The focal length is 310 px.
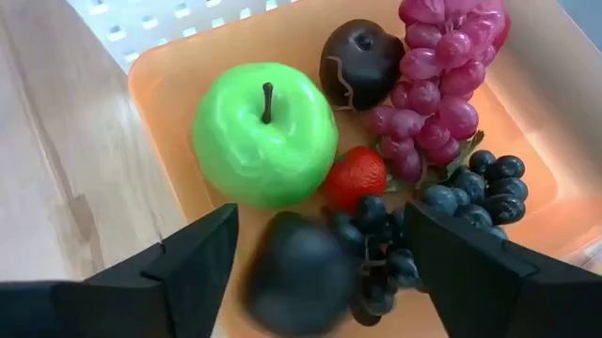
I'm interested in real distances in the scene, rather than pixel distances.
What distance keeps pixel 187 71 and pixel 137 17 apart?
4.2cm

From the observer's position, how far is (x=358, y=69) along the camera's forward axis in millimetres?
180

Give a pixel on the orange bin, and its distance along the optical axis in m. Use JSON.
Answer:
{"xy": [155, 89], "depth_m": 0.164}

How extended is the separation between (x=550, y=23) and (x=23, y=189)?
1.191ft

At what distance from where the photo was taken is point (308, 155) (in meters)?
0.145

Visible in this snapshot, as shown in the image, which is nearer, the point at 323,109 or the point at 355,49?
the point at 323,109

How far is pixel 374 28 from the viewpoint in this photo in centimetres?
18.2

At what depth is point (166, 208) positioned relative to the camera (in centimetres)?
20.0

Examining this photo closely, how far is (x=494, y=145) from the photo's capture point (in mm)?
231

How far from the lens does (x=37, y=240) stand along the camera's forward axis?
7.42 inches

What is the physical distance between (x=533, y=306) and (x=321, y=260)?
10.6cm

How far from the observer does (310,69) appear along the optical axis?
23.2 cm

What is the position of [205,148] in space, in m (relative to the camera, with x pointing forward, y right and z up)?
(0.151, -0.046, 0.009)

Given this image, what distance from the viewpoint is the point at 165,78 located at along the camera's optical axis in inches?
6.56

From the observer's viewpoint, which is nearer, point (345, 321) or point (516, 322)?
point (516, 322)

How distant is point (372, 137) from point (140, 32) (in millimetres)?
161

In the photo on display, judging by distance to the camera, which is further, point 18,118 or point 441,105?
point 18,118

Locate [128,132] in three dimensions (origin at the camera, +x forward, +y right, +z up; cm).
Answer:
(21.4, -12.0, 2.5)
